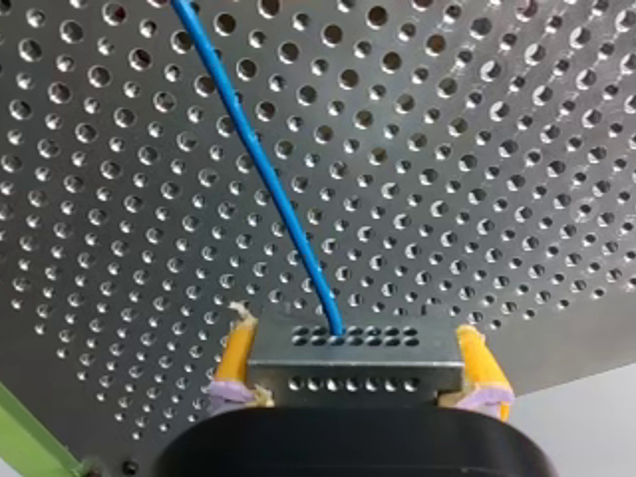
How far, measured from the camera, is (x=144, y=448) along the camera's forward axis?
39.3cm

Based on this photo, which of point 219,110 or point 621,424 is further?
point 621,424

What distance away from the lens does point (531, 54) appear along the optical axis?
25.5cm

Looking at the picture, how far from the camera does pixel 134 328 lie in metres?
0.339

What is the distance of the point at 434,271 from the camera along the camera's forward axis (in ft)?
1.034

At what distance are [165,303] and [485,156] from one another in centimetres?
18.7

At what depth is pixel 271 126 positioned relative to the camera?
10.59 inches

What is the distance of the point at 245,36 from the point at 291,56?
2.0 cm

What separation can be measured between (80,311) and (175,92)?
14.0 cm

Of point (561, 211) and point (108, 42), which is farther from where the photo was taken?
point (561, 211)

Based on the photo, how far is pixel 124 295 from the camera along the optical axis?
325 millimetres

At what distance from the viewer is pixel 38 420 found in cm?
37.8

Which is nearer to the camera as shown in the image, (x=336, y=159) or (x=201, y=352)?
(x=336, y=159)

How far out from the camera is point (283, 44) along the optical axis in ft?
0.820

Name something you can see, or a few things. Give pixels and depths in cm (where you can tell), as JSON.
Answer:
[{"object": "perforated table", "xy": [539, 148], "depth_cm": 27.3}, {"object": "connector", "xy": [352, 356]}, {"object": "blue cable", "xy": [261, 158]}]

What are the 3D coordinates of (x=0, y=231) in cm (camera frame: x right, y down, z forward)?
(-15.4, -0.3, 30.1)

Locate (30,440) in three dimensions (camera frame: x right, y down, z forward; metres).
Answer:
(-0.182, 0.128, 0.388)

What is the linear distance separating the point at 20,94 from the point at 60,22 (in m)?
0.037
